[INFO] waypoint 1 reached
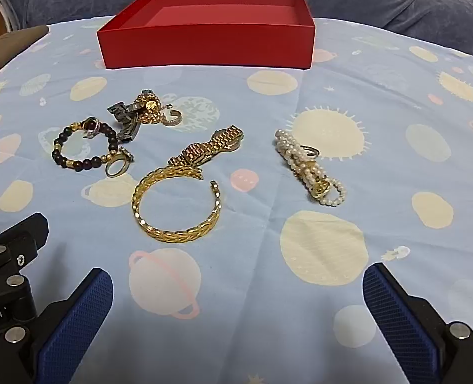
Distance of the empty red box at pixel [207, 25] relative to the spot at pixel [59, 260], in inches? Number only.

9.9

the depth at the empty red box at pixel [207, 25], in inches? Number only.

10.9

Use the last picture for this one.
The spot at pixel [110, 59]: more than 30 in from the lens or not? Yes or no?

No

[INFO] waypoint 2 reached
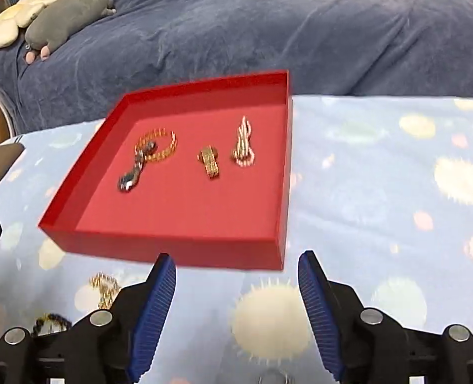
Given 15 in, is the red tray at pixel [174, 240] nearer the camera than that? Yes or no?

Yes

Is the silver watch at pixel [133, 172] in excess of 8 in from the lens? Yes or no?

Yes

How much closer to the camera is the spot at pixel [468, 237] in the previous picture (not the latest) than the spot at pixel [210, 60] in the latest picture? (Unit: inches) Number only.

24.4

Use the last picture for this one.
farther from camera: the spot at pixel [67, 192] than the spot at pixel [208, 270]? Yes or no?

Yes

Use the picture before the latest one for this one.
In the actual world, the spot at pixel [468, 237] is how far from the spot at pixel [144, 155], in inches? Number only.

9.8

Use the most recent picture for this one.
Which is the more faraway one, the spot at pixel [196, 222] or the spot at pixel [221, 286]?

spot at pixel [196, 222]

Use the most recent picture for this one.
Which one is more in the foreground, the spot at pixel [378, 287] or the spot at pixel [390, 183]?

spot at pixel [378, 287]

